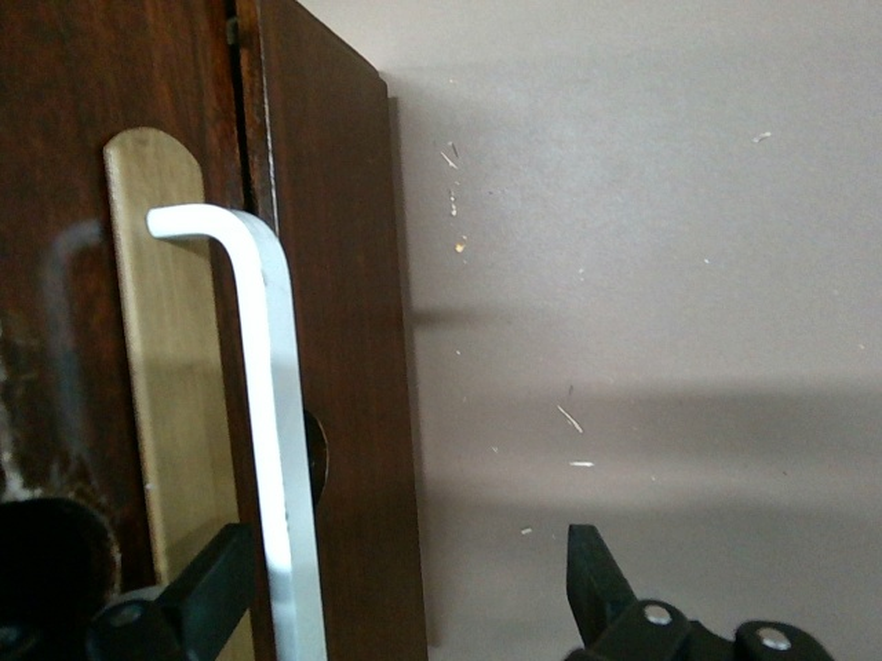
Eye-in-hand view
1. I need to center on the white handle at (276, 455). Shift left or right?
left
